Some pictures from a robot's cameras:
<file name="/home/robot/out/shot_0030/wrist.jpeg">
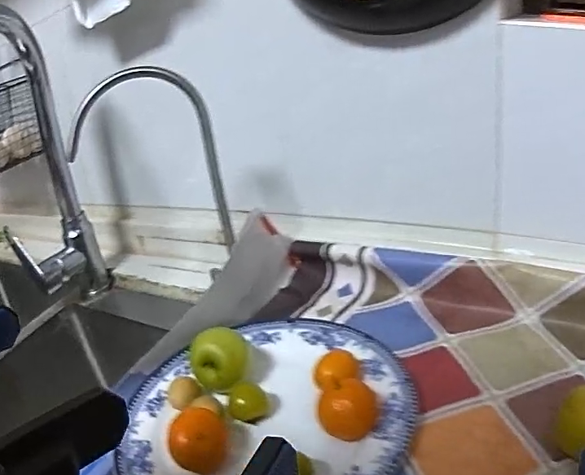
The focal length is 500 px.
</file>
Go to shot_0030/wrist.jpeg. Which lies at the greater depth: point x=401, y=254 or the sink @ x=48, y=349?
the sink @ x=48, y=349

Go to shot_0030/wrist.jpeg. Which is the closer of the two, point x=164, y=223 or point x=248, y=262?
point x=248, y=262

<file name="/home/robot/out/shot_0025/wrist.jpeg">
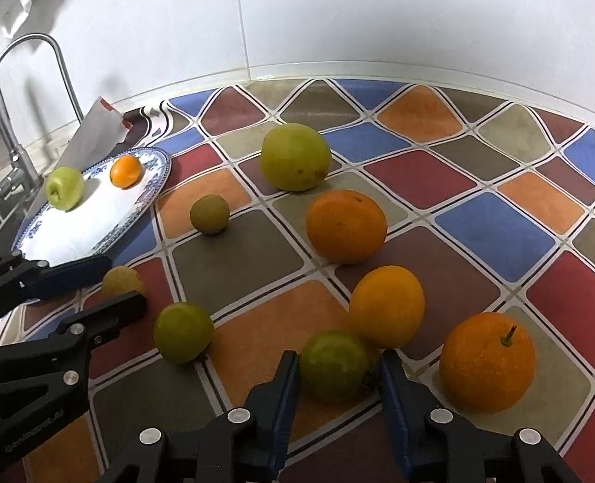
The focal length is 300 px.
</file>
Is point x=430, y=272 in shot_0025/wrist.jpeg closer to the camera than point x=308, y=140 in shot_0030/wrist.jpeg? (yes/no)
yes

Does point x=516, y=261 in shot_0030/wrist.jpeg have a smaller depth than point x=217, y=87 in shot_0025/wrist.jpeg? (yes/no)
no

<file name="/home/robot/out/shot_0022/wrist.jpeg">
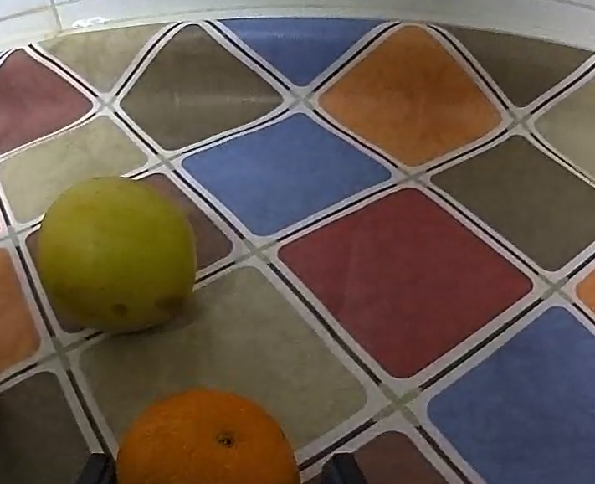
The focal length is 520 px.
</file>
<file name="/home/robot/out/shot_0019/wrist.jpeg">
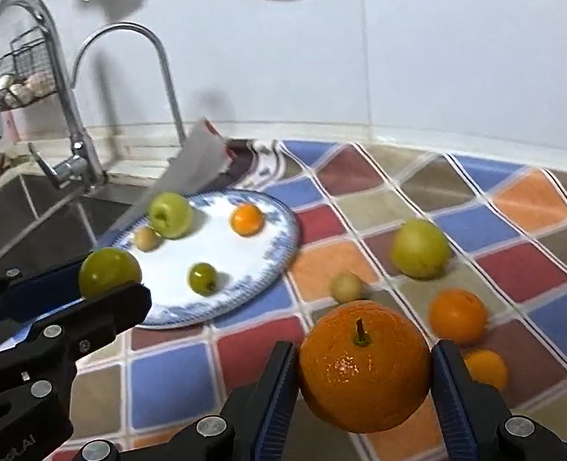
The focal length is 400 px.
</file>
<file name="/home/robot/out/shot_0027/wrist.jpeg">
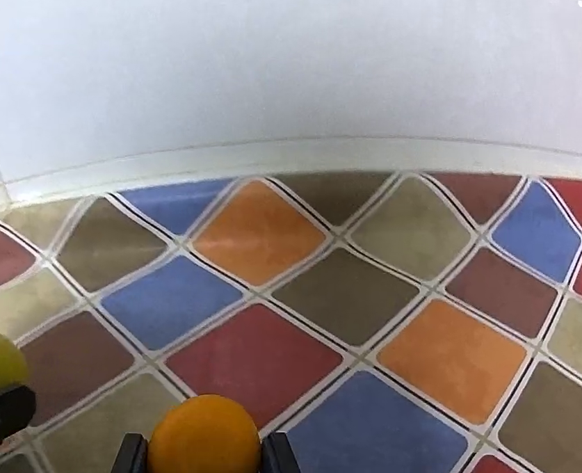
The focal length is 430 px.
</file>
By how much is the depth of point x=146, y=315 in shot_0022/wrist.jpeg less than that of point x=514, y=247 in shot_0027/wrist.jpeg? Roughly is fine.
151 millimetres

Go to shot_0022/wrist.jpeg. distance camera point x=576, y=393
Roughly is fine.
140 millimetres

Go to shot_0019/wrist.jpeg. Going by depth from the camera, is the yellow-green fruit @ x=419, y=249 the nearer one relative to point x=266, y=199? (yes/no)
yes

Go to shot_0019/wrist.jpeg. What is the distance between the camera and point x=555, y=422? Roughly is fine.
188 millimetres

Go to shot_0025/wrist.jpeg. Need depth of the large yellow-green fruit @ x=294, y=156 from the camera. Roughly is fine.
193 millimetres

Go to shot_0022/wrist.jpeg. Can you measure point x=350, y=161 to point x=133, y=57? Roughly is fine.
131 millimetres

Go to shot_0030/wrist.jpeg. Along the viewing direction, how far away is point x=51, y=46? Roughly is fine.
660 millimetres

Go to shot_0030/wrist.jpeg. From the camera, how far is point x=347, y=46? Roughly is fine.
425 millimetres

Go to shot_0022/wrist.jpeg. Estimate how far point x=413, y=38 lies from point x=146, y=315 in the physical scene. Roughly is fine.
181 millimetres

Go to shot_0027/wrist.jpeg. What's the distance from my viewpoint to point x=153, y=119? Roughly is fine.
292 millimetres

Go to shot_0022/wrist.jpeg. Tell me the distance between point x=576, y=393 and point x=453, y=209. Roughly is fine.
87 millimetres

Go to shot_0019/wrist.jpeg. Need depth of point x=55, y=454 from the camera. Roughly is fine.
235 millimetres

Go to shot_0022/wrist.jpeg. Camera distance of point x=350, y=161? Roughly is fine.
225 millimetres

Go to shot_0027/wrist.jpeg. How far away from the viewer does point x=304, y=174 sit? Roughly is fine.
297 millimetres

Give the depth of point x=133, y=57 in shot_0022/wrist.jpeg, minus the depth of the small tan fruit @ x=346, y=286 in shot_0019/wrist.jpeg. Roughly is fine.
-48 millimetres

